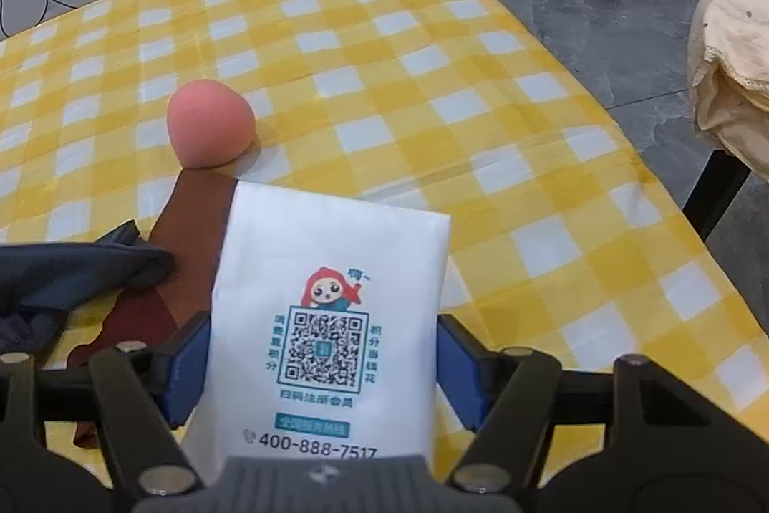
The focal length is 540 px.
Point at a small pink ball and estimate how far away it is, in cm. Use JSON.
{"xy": [210, 117], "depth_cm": 27.8}
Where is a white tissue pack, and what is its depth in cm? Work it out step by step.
Pixel: (325, 295)
Opposite edges: (211, 329), (434, 365)
Apparent span = √((434 − 211)² + (365 − 329)²) = 226 px
True span ≈ 5.0 cm
Distance from the camera = focal length × true span / apparent span = 540 × 5.0 / 226 = 11.9 cm
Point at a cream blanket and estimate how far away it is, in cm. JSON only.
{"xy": [758, 91], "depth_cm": 27.6}
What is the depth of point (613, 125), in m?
0.288
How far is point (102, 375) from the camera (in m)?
0.081
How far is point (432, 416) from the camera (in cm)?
10.9
